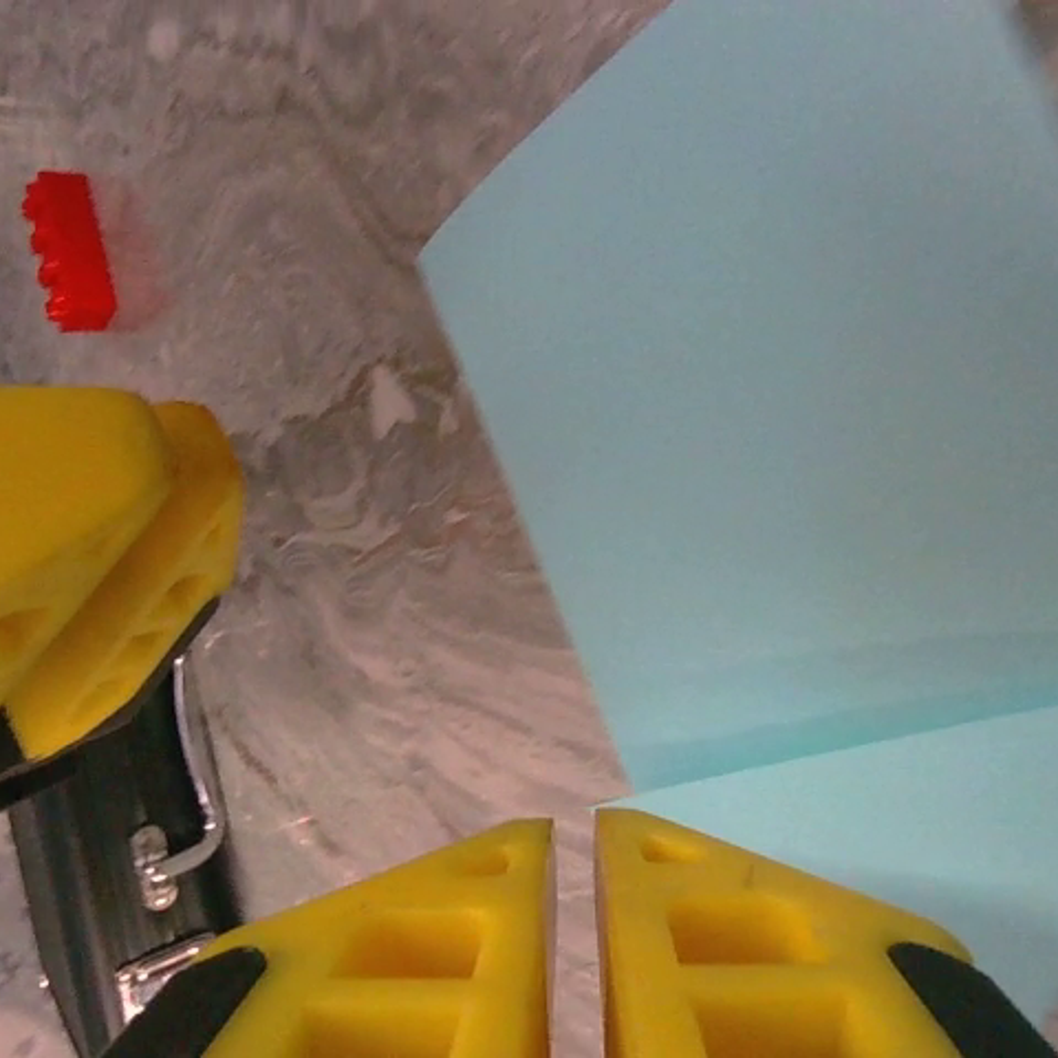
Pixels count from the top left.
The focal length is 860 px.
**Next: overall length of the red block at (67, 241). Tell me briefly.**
close to 7.0 cm

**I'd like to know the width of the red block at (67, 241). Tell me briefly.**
2.7 cm

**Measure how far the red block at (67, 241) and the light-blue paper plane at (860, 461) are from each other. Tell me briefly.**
approx 38.7 cm

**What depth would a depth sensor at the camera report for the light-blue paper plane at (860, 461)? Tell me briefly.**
About 11.9 cm.

